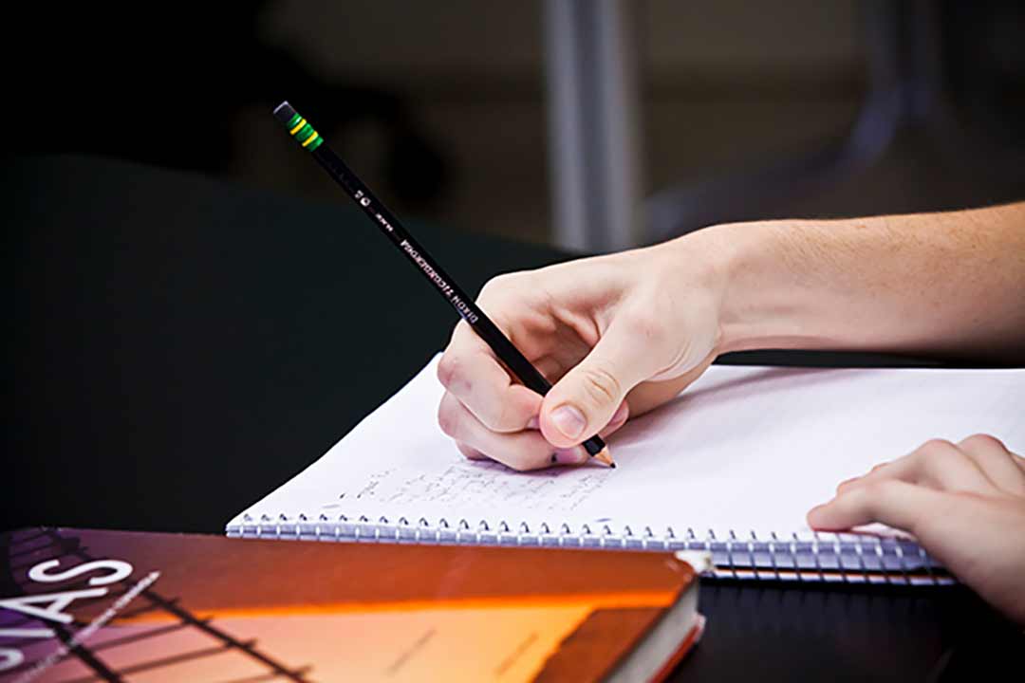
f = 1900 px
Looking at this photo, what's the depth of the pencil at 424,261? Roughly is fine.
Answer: 735 mm
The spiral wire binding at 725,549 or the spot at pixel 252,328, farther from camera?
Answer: The spot at pixel 252,328
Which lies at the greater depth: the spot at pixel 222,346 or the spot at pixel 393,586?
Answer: The spot at pixel 222,346
